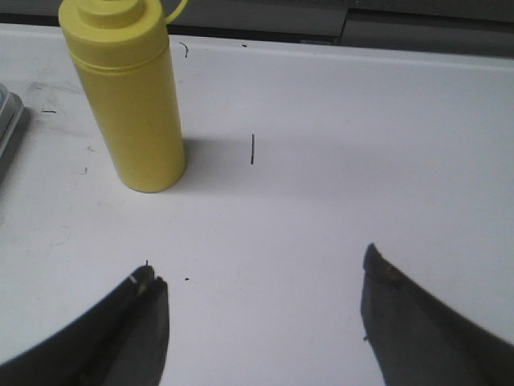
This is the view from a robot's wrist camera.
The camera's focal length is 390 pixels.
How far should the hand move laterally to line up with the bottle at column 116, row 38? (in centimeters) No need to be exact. 8 cm to the left
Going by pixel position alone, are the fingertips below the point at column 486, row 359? no
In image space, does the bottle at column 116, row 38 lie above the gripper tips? yes
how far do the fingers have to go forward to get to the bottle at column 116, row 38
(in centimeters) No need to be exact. around 14 cm
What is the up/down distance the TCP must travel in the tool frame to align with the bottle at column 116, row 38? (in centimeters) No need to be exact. 7 cm up
